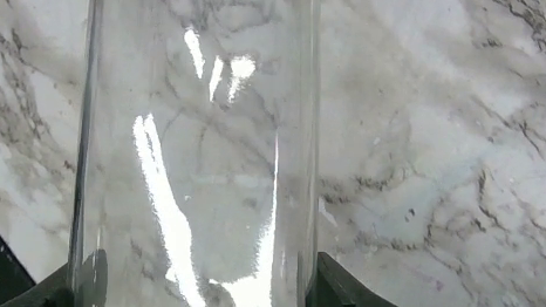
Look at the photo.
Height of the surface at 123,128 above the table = 0.17 m
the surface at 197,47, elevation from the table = 0.16 m
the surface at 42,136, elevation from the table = 0.00 m
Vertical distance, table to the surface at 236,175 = 0.16 m
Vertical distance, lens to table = 0.27 m
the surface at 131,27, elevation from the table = 0.16 m
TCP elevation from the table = 0.13 m
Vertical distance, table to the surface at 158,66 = 0.16 m
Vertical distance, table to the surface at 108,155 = 0.17 m
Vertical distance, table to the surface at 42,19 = 0.00 m
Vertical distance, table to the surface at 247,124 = 0.16 m
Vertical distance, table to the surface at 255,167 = 0.16 m
